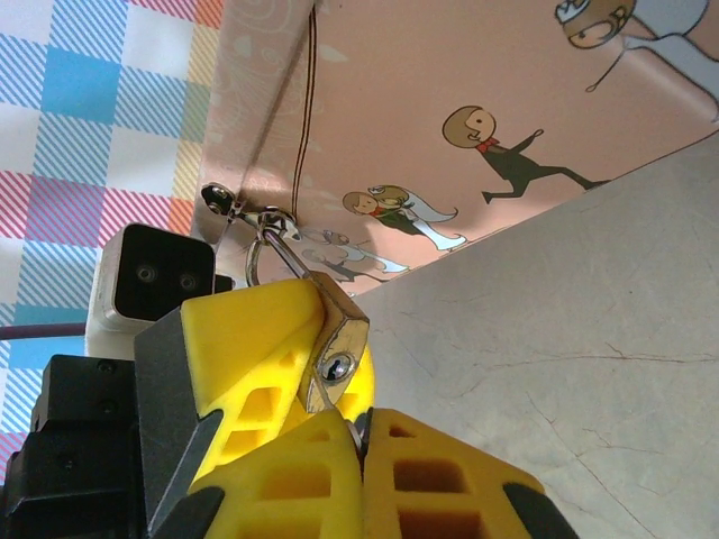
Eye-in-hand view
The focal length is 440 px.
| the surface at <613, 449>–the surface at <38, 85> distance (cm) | 73.9 |
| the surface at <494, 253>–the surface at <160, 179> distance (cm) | 57.4 |
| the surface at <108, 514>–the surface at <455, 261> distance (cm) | 18.3 |
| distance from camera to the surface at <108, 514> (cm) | 12.7 |
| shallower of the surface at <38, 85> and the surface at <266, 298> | surface at <266, 298> |
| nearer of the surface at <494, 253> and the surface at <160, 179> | surface at <494, 253> |
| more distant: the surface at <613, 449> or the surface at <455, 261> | surface at <455, 261> |
